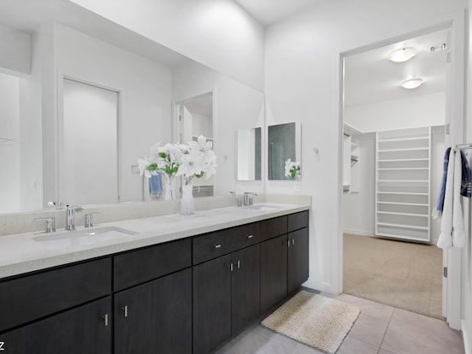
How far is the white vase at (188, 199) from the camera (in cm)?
202.3
